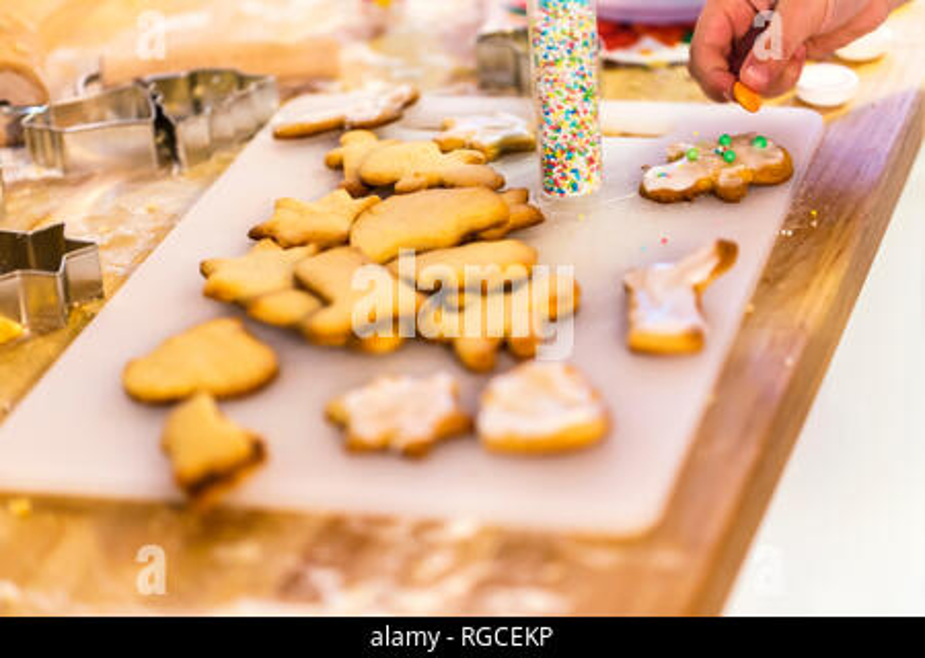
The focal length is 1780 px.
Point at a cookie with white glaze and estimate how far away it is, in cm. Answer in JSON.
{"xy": [718, 169], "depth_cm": 76.0}
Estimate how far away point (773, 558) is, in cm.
71.3
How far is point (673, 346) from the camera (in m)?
0.650
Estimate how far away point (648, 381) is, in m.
0.642
